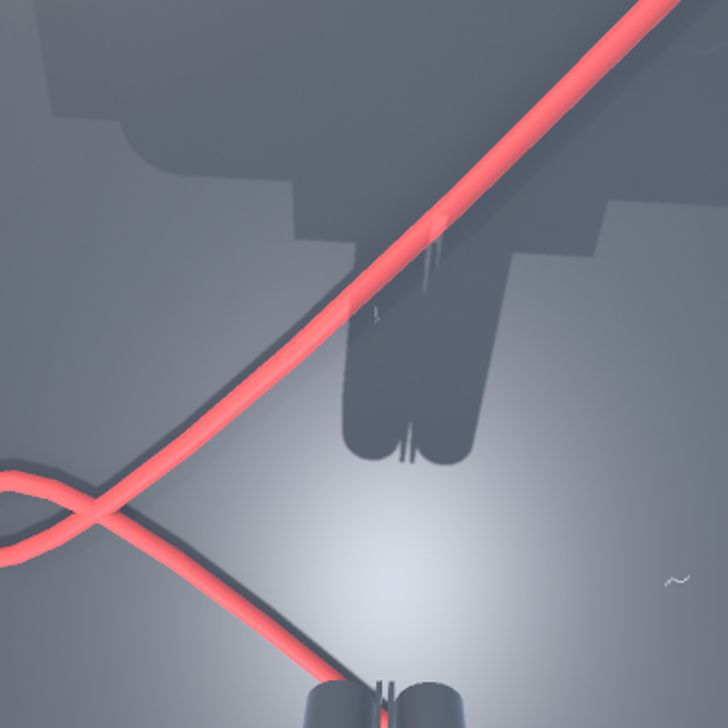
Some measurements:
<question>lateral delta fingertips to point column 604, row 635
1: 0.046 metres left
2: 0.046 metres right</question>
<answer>2</answer>
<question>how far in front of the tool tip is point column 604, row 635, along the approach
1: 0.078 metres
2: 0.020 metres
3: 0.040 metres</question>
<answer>3</answer>
